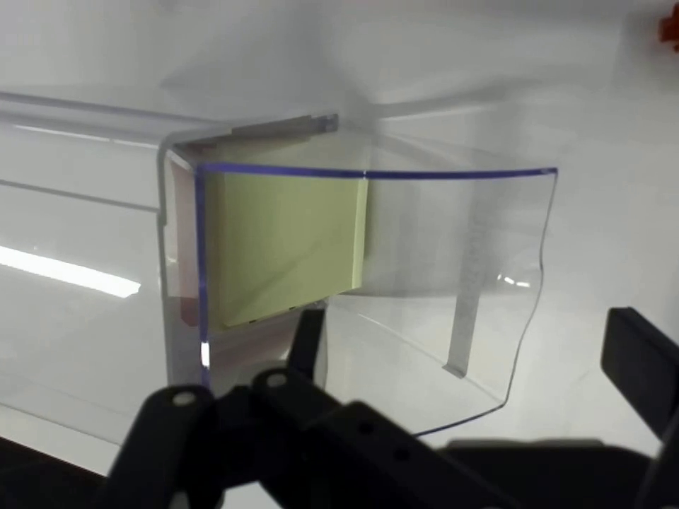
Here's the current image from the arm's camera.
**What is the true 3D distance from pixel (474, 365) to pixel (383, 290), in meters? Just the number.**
0.064

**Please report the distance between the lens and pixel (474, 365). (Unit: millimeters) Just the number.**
277

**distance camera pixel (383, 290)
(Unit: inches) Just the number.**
11.1

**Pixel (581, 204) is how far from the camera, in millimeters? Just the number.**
230

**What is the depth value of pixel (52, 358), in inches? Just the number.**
7.3

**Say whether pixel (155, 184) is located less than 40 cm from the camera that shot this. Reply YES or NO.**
YES

